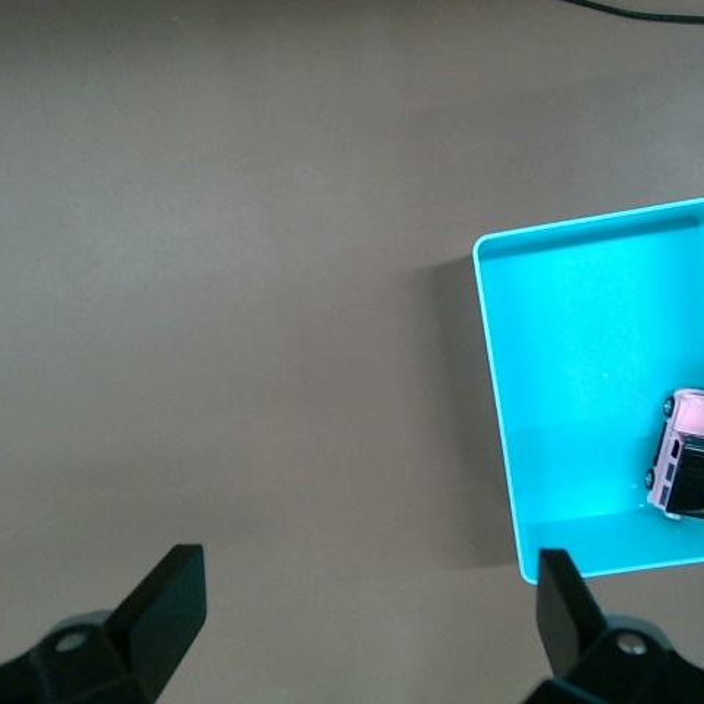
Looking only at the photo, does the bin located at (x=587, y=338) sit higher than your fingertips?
Yes.
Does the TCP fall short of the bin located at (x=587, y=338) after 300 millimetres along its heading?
Yes
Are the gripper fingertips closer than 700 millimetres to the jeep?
Yes
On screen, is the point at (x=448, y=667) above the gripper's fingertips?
No.
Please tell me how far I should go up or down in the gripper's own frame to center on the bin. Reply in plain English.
Target offset 31 millimetres up.
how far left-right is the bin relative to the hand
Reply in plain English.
Probably 179 millimetres right.
